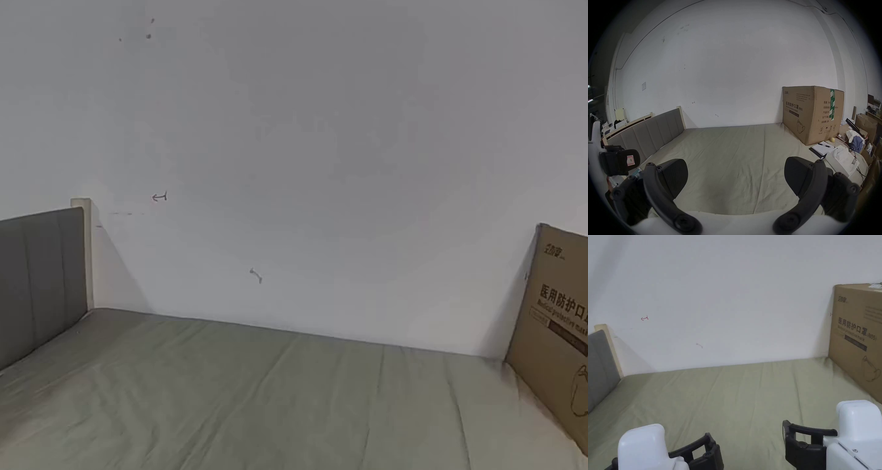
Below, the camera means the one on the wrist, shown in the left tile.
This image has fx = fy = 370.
Q: Which of these two is further from the camera: the spot at pixel <363, 364>, the spot at pixel <192, 191>?
A: the spot at pixel <192, 191>
Q: please estimate depth for the spot at pixel <582, 344>
A: 0.782 m
Q: how about the spot at pixel <353, 9>, is it farther than 2 m from the camera
Answer yes or no.
A: no
Q: quick check: the spot at pixel <27, 444> or the spot at pixel <178, 1> closer to cam?
A: the spot at pixel <27, 444>
